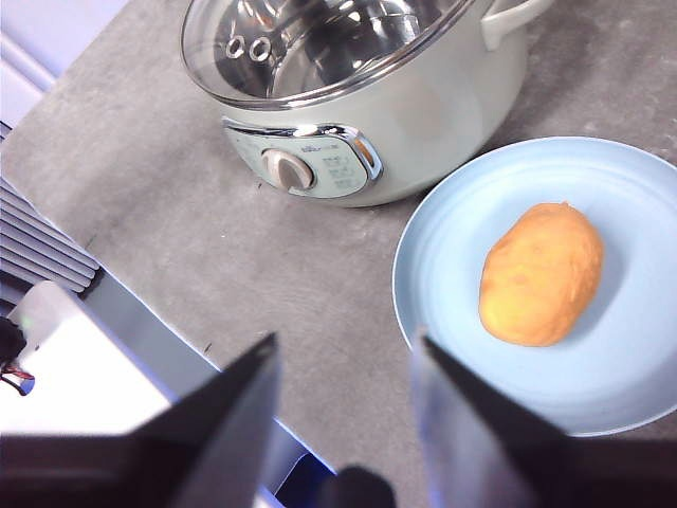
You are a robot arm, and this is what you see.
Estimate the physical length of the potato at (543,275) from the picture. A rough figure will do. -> Approx. 9 centimeters.
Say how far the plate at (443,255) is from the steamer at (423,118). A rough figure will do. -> Approx. 10 centimeters.
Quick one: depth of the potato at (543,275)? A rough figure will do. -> Approx. 26 centimeters.
